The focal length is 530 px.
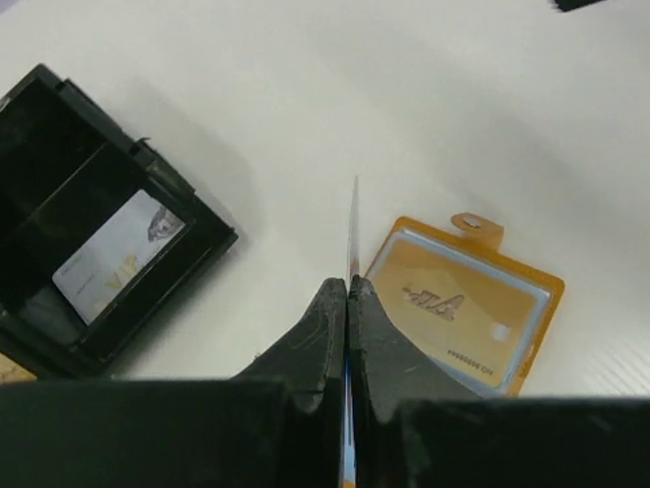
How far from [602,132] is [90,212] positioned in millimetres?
356

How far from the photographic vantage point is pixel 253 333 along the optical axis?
323mm

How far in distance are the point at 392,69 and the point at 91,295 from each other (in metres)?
0.262

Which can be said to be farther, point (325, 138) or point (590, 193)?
point (325, 138)

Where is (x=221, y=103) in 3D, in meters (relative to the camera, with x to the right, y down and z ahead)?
(-0.080, -0.109, 0.406)

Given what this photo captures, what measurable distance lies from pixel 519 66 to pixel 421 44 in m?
0.073

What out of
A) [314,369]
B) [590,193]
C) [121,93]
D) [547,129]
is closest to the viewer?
[314,369]

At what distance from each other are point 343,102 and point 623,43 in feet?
0.628

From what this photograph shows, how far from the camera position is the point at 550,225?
298 millimetres

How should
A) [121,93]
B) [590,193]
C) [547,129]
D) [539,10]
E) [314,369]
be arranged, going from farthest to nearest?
[121,93], [539,10], [547,129], [590,193], [314,369]

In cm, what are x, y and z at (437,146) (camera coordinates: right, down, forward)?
(7.4, -6.4, 33.8)

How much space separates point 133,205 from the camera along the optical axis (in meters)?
0.379

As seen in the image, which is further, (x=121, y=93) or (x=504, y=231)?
(x=121, y=93)

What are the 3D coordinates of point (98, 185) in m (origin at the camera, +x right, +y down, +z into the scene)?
(-0.171, -0.044, 0.400)

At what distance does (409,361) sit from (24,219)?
400 mm

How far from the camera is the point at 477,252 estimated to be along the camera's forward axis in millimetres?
299

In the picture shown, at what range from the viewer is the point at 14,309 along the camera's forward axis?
0.288m

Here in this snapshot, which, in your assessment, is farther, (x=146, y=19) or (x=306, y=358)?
(x=146, y=19)

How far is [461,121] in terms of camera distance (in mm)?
341

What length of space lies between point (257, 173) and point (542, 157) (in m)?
0.189

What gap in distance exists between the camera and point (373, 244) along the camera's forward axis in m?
0.324

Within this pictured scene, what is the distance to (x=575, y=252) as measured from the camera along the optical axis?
0.288 m

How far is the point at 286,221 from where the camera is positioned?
1.140 feet
